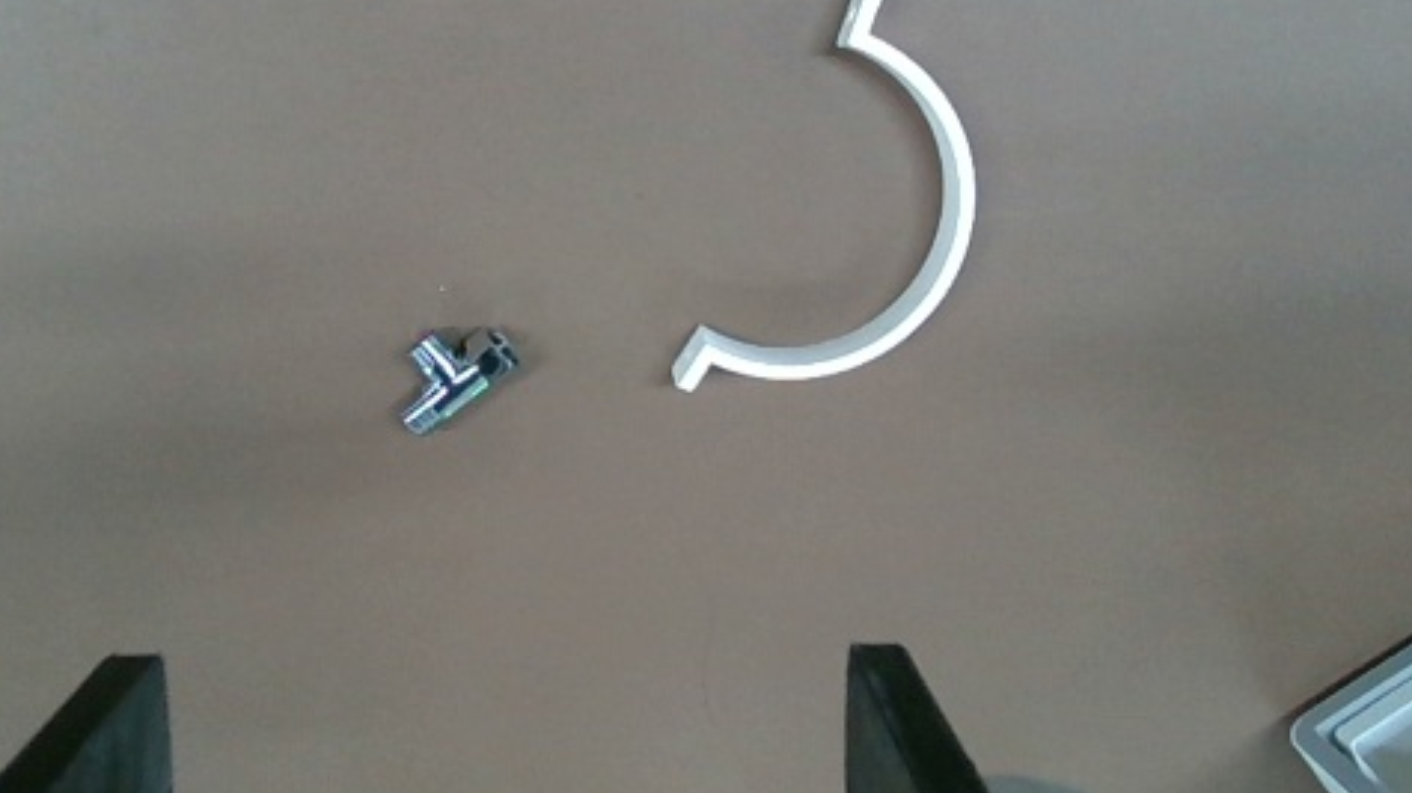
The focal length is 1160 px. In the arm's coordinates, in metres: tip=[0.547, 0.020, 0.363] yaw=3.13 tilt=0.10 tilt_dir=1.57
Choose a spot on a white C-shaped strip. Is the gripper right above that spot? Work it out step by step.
White C-shaped strip: pixel (711, 348)
Going straight down, the gripper lands at: (562, 229)
Error right in the image: about 0.067 m
Error up in the image: about -0.054 m
Image right, in the arm's axes = (cos(yaw), sin(yaw)) = (cos(3.13), sin(3.13)) = (-1.000, 0.012)
Image up, in the arm's axes = (-sin(yaw), cos(yaw)) = (-0.012, -1.000)
Move = error right * image right + error up * image up = 0.067 * (-1.000, 0.012) + (-0.054) * (-0.012, -1.000) = (-0.066, 0.055) m
New position = tip + move = (0.547, 0.020) + (-0.066, 0.055) = (0.481, 0.075) m
Distance to move = sqrt((-0.066)^2 + 0.055^2) = 0.086 m
Lined up (within 0.02 m)? 0.086 >= 0.02, so no
